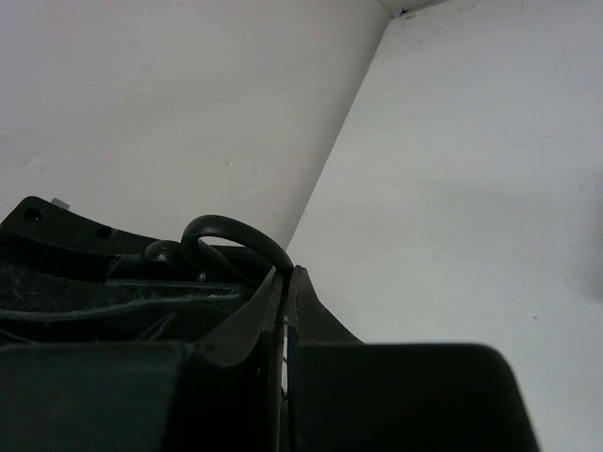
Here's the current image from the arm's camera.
The nearer to the camera, of the point at (421, 195) and the point at (528, 187), is the point at (528, 187).
Looking through the camera, the point at (112, 140) is about 589 millimeters away.
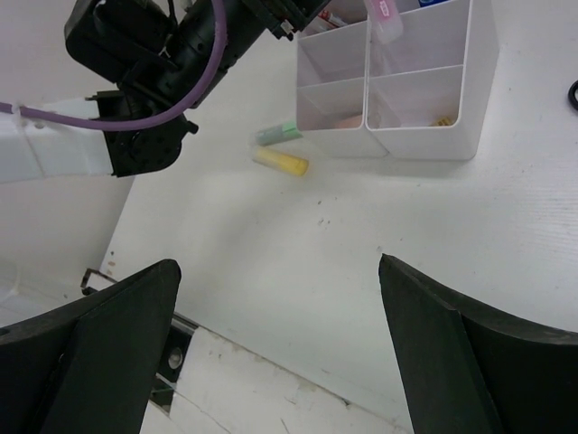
The nearer to the camera, of the point at (557, 269) and the point at (298, 387), is the point at (557, 269).
Looking through the camera, the point at (526, 81) is about 354 millimeters away.
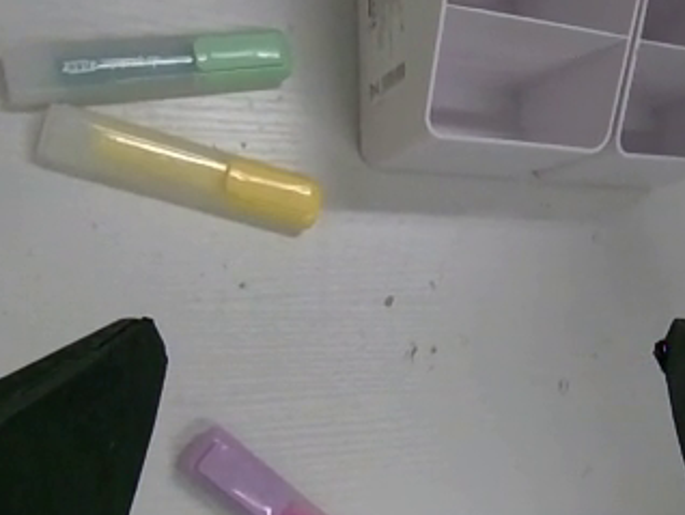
Looking through the camera, the point at (397, 373) is about 399 millimeters away.
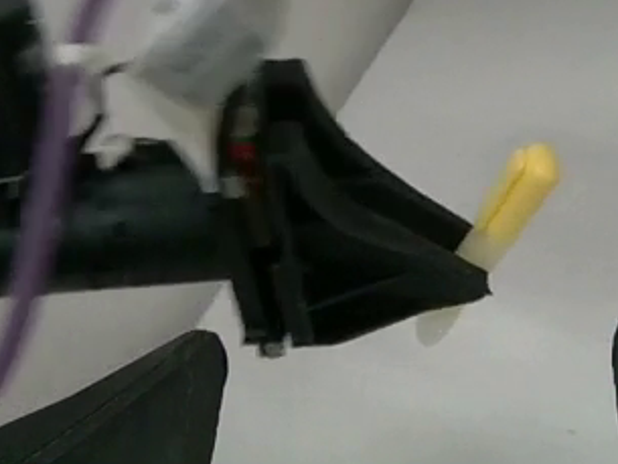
Looking through the camera, the point at (313, 7) is about 894 millimeters away.
